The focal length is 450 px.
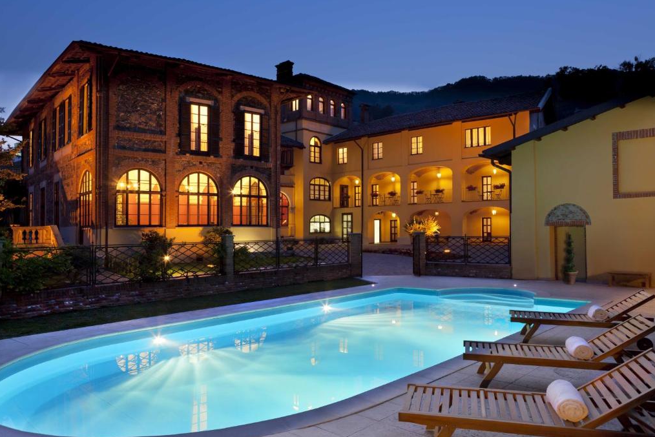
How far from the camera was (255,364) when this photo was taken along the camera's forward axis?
23.4 feet

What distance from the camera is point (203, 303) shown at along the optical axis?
10.9 metres

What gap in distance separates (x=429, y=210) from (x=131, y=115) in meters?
20.6

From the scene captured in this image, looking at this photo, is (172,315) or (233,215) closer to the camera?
(172,315)

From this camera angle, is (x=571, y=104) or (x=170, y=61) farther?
(x=571, y=104)

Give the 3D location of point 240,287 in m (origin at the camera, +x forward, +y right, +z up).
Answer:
(12.86, -2.51, -2.00)

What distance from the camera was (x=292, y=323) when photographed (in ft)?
32.6

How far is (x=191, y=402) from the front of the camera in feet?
18.2

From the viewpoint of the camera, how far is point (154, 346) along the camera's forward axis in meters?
7.83

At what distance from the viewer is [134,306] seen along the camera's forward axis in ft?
34.2

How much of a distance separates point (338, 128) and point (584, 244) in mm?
23298

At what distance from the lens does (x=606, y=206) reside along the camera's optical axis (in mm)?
13899

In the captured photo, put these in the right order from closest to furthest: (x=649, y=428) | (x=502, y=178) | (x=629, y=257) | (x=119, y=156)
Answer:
(x=649, y=428)
(x=629, y=257)
(x=119, y=156)
(x=502, y=178)

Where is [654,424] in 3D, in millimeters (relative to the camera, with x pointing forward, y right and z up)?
(3560, 2616, -1648)

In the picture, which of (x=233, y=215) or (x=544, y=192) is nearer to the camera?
(x=544, y=192)

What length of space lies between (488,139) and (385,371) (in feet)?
74.8

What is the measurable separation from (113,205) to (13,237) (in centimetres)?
677

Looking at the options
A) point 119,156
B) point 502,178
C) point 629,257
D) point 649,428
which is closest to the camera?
point 649,428

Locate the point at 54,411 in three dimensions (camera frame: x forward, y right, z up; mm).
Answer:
(5297, -3246, -2298)

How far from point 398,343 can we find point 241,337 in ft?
9.98

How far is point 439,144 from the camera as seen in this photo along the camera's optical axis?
28.6 metres

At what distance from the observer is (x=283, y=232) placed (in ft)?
102

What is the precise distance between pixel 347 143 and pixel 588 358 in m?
29.4
